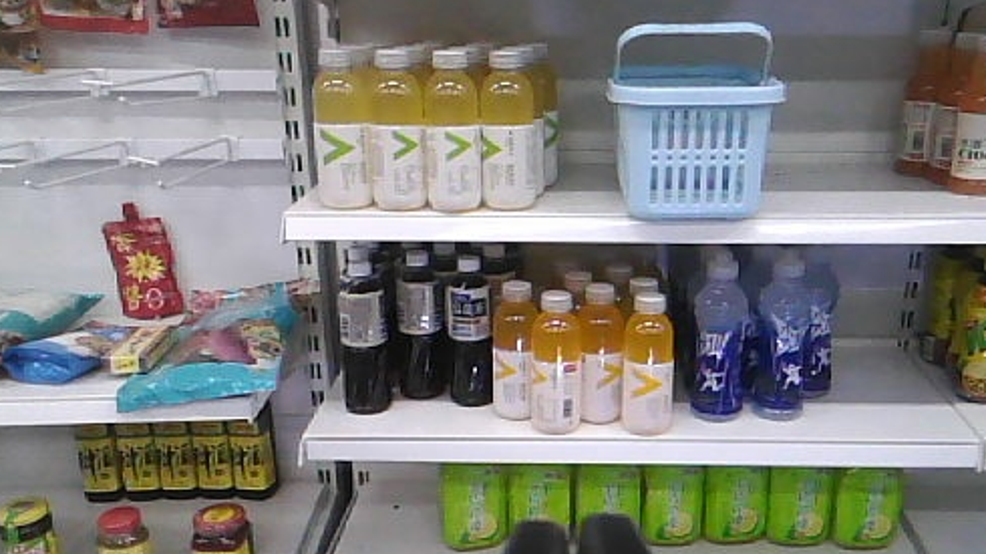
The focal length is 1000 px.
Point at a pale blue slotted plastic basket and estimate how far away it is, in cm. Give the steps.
Location: (693, 125)
Edges: (616, 120), (769, 120)
Size in pixels = 769 − 616 = 153 px
True size ≈ 17.1 cm
Distance from the camera = focal length × true size ÷ size in pixels = 1000 × 17.1 ÷ 153 = 111.8 cm
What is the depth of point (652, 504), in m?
1.498
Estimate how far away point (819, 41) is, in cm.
146.0
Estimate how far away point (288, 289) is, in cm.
154.8
